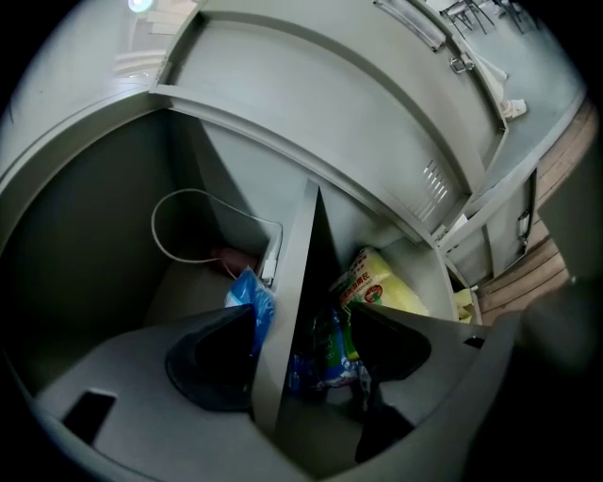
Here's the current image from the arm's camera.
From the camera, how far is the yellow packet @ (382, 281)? The yellow packet @ (382, 281) sits about 8 in away.
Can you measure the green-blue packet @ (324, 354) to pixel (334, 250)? It's about 9 in.
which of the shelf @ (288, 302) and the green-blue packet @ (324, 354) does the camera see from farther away Looks like the green-blue packet.
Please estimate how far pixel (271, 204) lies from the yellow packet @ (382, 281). They're about 9 in apart.
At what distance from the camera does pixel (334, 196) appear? The depth is 8 in.
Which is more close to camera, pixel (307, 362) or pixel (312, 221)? Pixel (312, 221) is closest.
